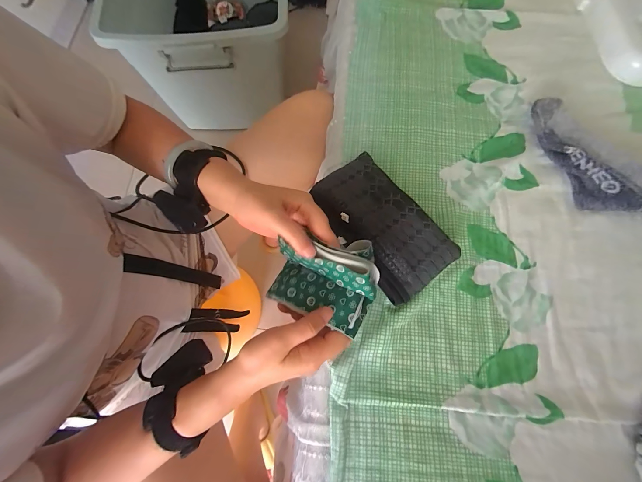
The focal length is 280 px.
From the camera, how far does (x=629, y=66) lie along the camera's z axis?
432 millimetres

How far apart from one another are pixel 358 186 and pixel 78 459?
1.344 ft

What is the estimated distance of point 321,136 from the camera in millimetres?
440

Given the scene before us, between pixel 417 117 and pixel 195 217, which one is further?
pixel 417 117

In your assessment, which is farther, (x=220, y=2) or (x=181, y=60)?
(x=220, y=2)

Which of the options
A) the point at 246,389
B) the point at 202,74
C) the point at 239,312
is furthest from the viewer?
the point at 202,74

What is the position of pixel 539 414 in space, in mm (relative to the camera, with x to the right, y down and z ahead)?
(253, 201, 320)

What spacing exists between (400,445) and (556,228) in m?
0.350

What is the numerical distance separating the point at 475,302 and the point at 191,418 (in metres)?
0.347

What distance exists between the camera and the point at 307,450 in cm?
31.7

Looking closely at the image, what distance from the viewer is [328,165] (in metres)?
0.410

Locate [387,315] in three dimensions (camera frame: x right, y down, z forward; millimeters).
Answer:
(82, 91, 338)

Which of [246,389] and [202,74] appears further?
[202,74]

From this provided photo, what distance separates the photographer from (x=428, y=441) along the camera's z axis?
0.311 m

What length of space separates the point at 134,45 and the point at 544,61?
78.4 cm

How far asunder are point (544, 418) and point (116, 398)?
0.538 meters

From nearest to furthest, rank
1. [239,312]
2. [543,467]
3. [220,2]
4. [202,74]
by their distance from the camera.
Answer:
[543,467], [239,312], [202,74], [220,2]

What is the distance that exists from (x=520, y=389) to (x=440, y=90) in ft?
1.402

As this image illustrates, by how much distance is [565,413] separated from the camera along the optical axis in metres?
0.320

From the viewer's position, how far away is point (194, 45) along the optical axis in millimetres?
592

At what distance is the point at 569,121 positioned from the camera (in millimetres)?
386

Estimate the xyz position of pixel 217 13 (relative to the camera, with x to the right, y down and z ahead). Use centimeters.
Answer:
(-35.3, -77.3, 94.0)

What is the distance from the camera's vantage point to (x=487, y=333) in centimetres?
34.6
